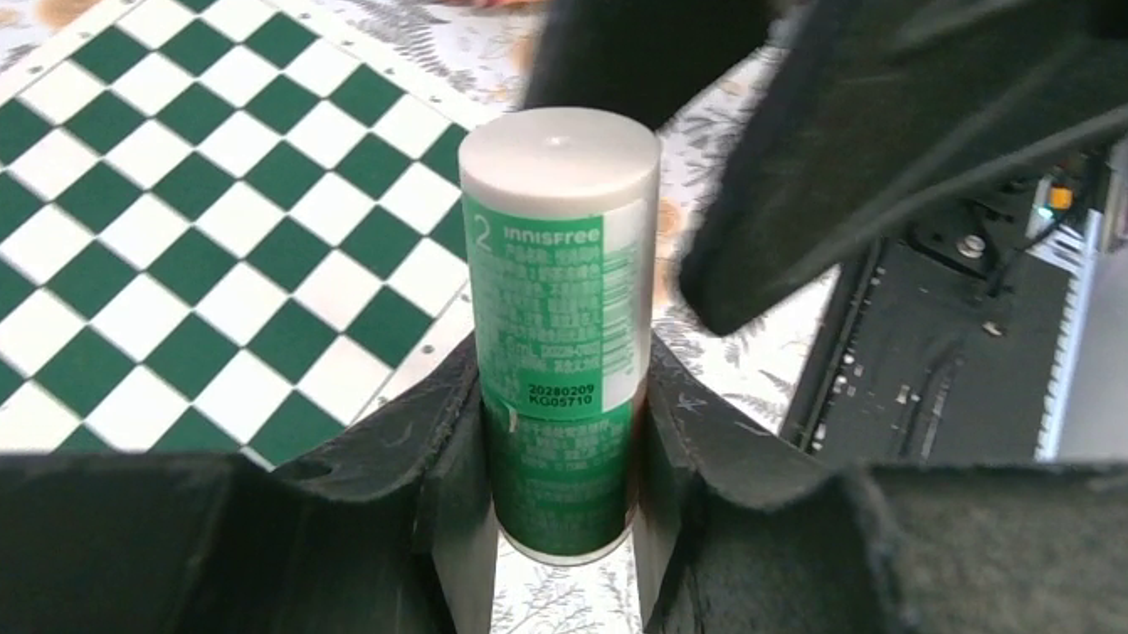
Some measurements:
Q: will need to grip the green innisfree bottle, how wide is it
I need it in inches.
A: 0.9 inches
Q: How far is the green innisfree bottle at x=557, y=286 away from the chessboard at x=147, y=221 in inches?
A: 16.3 inches
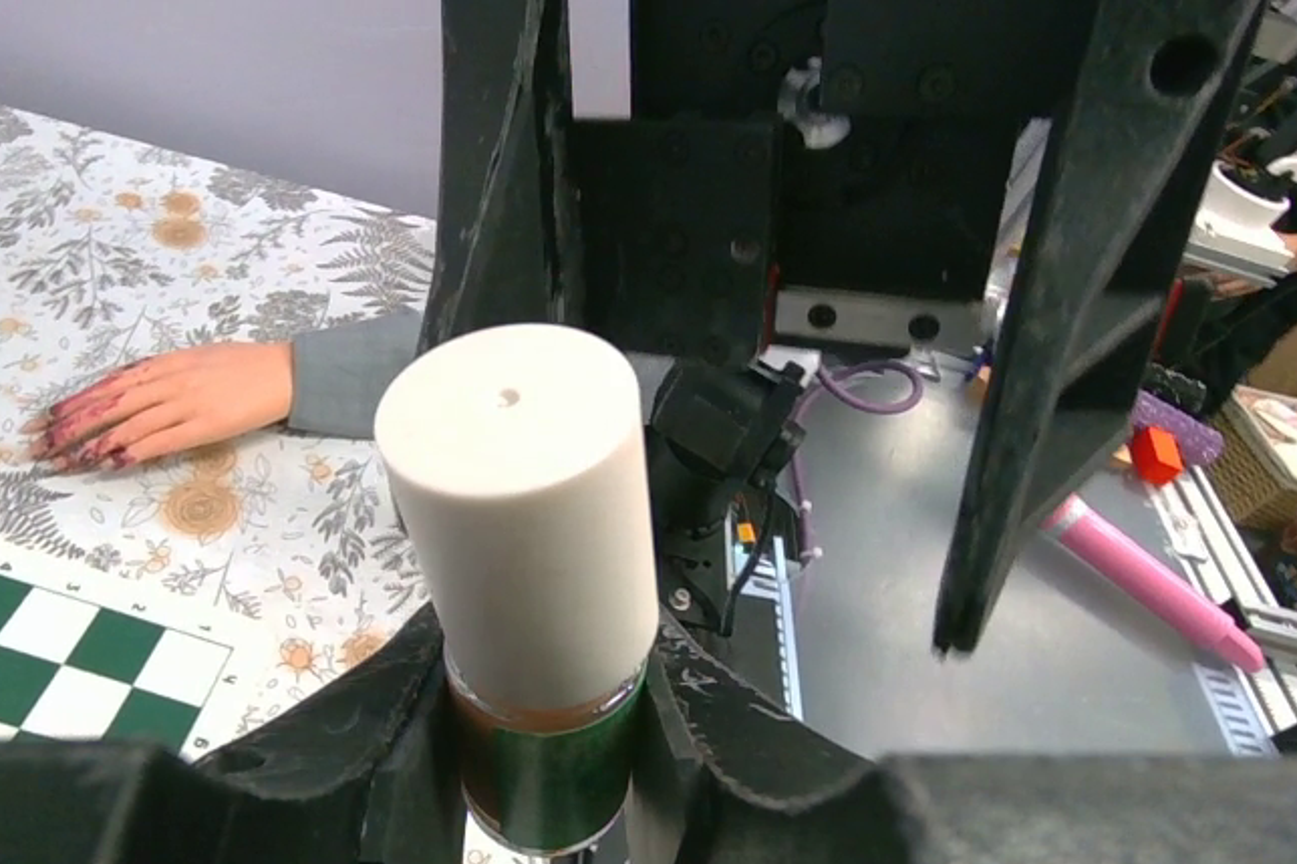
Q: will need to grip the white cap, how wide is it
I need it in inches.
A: 0.8 inches
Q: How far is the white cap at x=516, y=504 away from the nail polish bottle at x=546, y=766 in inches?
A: 1.7 inches
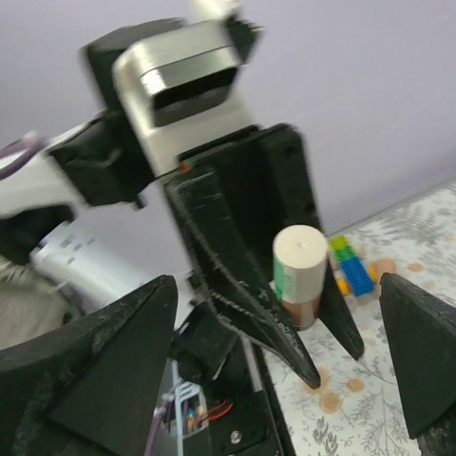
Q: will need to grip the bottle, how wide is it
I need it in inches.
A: 0.9 inches
